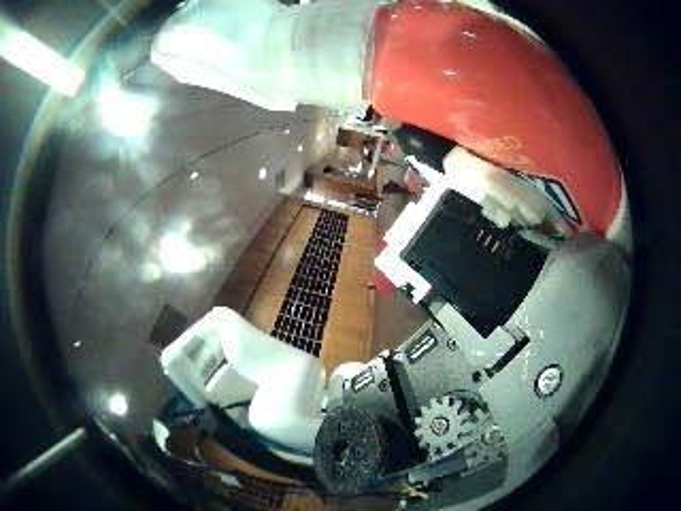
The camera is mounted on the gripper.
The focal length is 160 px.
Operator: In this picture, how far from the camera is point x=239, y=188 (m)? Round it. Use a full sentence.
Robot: The camera is separated from point x=239, y=188 by 2.59 m.
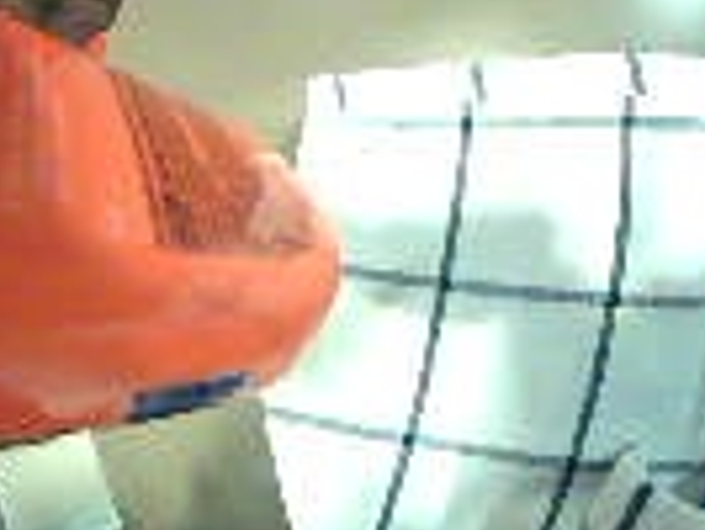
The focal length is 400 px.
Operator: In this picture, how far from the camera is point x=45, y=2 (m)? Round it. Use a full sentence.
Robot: The camera is separated from point x=45, y=2 by 1.72 m.
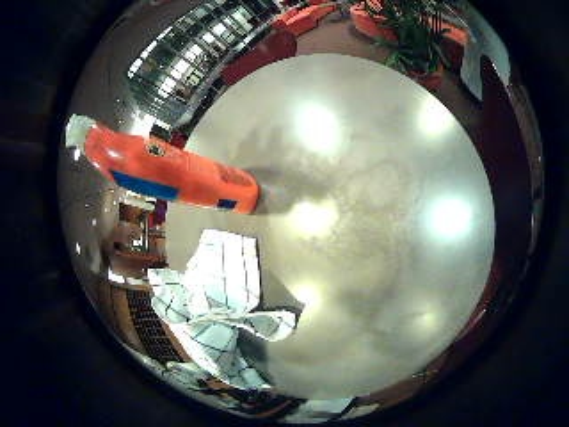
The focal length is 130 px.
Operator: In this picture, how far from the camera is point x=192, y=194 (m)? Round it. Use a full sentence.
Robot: The camera is separated from point x=192, y=194 by 0.09 m.
